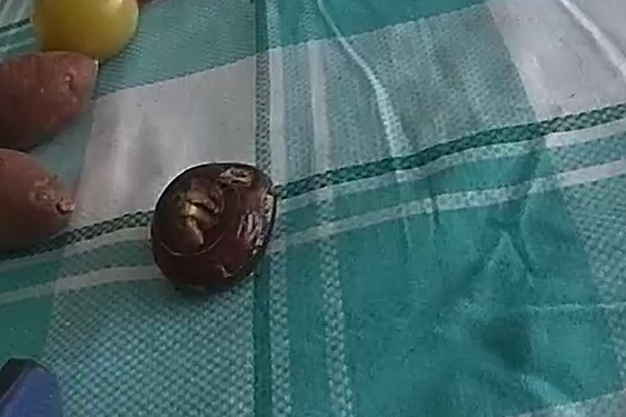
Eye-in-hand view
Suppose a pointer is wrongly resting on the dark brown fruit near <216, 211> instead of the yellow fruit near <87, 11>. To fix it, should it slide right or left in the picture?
left

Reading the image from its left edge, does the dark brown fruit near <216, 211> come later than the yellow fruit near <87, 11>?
yes

